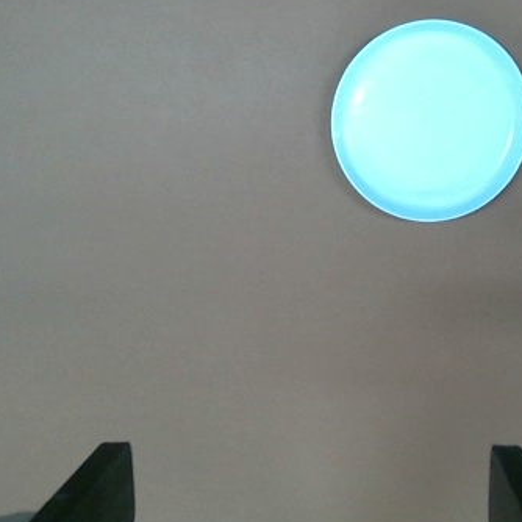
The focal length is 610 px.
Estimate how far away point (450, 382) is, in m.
0.636
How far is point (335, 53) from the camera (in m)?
0.579
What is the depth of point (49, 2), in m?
0.590
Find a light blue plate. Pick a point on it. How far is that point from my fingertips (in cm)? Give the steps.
Where the fingertips would meet: at (310, 479), depth ≈ 16.4 cm
Light blue plate: at (432, 103), depth ≈ 57.4 cm
Forward = object depth - fingertip depth = 57.4 - 16.4 = 41.0 cm
Right of the fingertips ≈ 8.9 cm
Down from the fingertips ≈ -20.1 cm
Straight-line distance = √(forward² + right² + down²) = √(41.0² + 8.9² + (-20.1)²) = 46.5 cm
